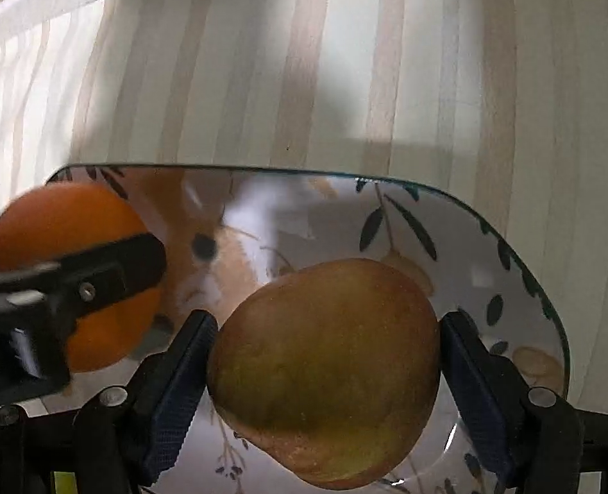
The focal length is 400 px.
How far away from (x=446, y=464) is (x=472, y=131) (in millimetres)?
127

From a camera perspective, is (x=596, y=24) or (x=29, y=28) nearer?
(x=596, y=24)

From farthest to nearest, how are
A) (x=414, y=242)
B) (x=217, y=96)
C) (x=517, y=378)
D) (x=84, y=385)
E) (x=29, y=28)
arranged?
1. (x=29, y=28)
2. (x=84, y=385)
3. (x=217, y=96)
4. (x=414, y=242)
5. (x=517, y=378)

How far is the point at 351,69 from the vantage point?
0.15 meters

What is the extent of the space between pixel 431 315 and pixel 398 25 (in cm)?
11.5

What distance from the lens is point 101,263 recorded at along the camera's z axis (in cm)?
10.1

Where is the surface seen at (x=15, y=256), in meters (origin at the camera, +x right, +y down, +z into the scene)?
(-0.099, 0.006, 0.109)

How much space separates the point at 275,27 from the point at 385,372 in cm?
14.8

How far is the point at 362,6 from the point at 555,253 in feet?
0.41

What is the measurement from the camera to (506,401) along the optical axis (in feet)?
0.23

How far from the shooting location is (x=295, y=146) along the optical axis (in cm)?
15.7

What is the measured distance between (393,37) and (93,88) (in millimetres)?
174

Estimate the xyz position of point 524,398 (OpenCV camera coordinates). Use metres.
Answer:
(0.044, 0.032, 0.068)

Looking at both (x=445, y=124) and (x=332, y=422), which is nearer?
(x=332, y=422)

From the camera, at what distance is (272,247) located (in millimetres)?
151

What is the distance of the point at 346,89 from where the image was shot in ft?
0.49

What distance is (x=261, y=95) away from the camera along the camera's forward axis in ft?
0.53

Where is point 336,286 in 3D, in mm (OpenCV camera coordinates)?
(8, 10, 96)

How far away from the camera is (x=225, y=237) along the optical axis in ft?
0.52

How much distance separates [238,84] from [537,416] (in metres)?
0.17

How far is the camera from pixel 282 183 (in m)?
0.13

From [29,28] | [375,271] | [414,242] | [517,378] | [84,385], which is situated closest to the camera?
[517,378]

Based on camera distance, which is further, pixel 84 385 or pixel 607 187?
pixel 84 385
